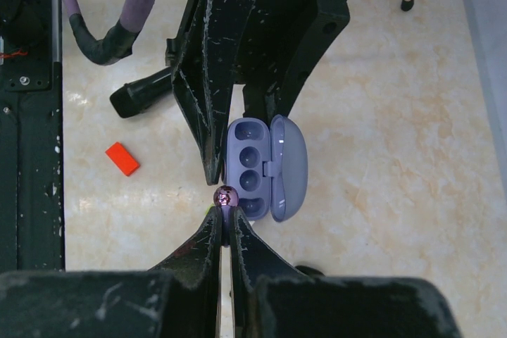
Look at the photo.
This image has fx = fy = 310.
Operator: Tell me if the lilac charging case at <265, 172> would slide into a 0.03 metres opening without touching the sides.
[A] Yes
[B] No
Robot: B
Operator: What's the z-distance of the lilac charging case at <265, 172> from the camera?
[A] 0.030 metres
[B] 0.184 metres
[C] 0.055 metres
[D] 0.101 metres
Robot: B
